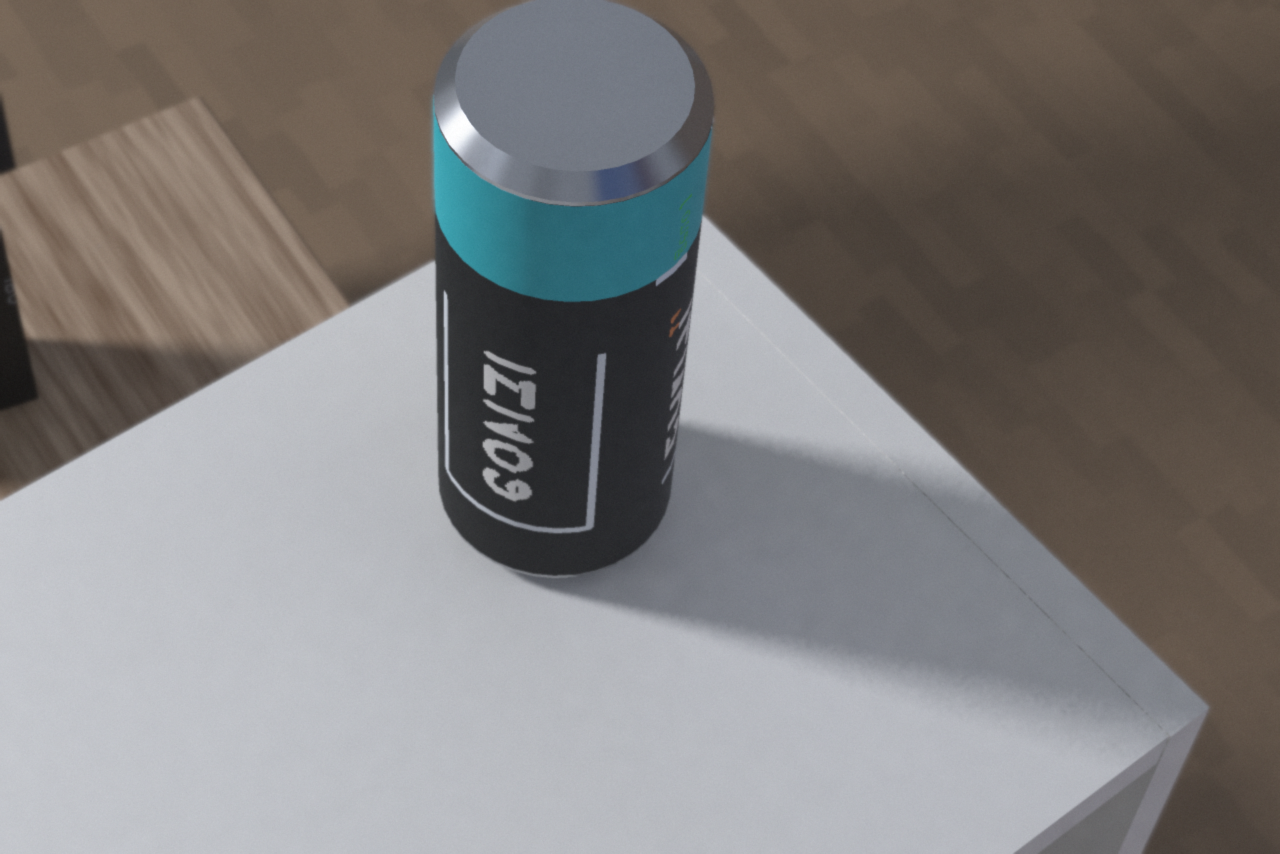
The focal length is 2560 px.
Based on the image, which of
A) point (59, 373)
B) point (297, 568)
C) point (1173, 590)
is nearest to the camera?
point (297, 568)

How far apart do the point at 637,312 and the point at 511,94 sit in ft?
0.168

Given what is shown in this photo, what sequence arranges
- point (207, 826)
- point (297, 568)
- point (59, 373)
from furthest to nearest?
point (59, 373)
point (297, 568)
point (207, 826)

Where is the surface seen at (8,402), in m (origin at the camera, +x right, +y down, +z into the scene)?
(-0.261, -0.010, 1.059)

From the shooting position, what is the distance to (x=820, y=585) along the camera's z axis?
1.891 feet

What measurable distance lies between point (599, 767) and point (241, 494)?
106mm

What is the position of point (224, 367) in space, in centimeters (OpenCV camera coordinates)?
(-17.6, -2.5, 108.5)

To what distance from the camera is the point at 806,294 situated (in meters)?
1.918

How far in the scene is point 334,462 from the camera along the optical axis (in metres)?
0.589

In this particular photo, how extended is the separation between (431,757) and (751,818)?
0.227 ft

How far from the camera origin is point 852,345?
189.2cm

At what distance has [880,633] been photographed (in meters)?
0.570

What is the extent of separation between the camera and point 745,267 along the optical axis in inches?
24.79

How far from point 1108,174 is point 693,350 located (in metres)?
1.448

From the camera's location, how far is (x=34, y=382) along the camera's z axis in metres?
1.057

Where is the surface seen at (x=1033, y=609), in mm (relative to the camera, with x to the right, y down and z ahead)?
(88, 41, 576)

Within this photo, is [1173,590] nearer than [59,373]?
No

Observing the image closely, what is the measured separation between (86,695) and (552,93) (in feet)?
0.568

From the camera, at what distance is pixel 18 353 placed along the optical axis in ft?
3.407

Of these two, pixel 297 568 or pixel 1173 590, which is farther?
pixel 1173 590

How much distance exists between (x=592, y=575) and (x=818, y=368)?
8.1 centimetres

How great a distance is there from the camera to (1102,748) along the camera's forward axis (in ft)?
1.823
